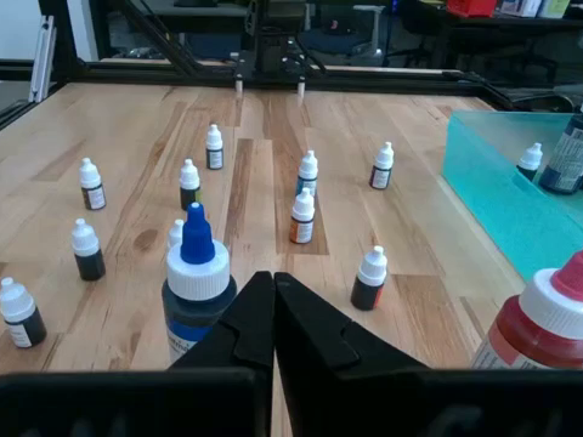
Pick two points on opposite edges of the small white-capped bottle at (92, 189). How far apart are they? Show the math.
True size ≈ 4.7 cm
Edge pixels: (86, 158), (96, 208)
Apparent size = sqrt((96 - 86)^2 + (208 - 158)^2) = 51 px
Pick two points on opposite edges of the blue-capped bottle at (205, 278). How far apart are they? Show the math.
True size ≈ 2.9 cm
Edge pixels: (164, 284), (230, 275)
Apparent size = sqrt((230 - 164)^2 + (284 - 275)^2) = 67 px
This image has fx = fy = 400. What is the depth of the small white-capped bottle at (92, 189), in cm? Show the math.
Depth = focal length * true size / apparent size = 400 * 4.7 / 51 = 36.9 cm
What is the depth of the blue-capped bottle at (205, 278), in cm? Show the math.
Depth = focal length * true size / apparent size = 400 * 2.9 / 67 = 17.3 cm
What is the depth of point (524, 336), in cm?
16.2
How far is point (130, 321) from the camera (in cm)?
26.5
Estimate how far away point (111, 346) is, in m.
0.248
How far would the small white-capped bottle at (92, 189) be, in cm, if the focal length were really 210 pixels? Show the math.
Depth = focal length * true size / apparent size = 210 * 4.7 / 51 = 19.4 cm
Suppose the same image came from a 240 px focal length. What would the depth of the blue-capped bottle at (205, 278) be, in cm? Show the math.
Depth = focal length * true size / apparent size = 240 * 2.9 / 67 = 10.4 cm
